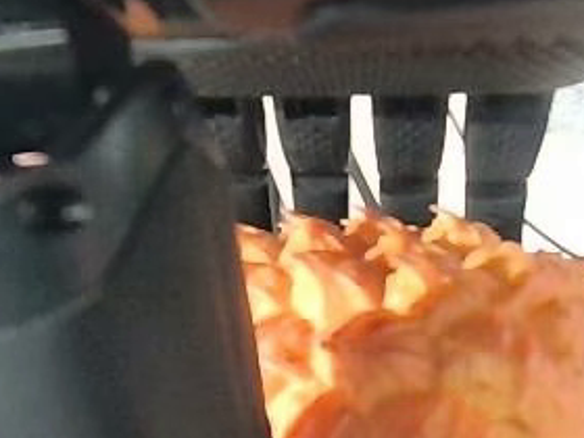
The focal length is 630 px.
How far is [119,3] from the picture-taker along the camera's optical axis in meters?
0.054

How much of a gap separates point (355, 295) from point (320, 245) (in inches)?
0.73

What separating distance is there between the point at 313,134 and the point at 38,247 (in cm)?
10.0

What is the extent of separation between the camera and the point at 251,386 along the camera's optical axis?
0.064 meters

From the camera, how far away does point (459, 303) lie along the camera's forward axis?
0.343ft

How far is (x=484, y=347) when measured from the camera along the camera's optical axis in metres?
0.099

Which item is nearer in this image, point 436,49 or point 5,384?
point 5,384

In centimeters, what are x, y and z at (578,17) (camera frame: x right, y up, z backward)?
(2.6, 1.8, -5.6)

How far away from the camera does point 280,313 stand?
11.2 cm

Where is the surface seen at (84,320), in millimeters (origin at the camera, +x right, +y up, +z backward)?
(-15, -7, -47)

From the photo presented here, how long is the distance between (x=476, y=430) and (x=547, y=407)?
0.014m

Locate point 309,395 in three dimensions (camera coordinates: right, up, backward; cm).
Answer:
(0.3, -2.8, -9.6)

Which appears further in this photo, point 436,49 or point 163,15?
point 436,49

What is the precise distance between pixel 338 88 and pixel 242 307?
48 millimetres

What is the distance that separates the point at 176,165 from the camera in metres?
0.051

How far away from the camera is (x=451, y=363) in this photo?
9.7 centimetres

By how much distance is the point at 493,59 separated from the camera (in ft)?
0.271

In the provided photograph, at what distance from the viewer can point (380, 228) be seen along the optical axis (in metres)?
0.125

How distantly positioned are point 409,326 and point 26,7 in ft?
0.235

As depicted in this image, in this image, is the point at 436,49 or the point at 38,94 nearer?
the point at 38,94
